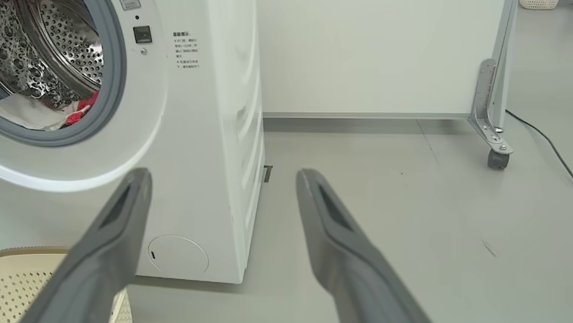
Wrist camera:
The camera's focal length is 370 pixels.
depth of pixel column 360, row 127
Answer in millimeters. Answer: 1175 millimeters
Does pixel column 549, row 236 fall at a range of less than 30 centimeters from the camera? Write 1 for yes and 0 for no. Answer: 0
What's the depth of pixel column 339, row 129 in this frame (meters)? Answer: 1.178 meters
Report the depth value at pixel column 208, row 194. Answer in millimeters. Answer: 510 millimeters
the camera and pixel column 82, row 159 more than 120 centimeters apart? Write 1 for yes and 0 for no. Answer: 0
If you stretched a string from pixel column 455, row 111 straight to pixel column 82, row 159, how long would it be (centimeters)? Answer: 90.6 centimeters
